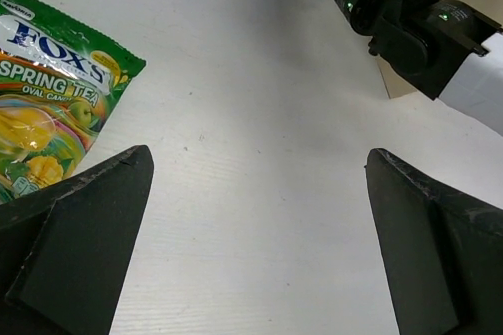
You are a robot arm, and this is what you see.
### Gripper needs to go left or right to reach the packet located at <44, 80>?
Left

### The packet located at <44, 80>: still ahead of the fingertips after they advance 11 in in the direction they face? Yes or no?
No

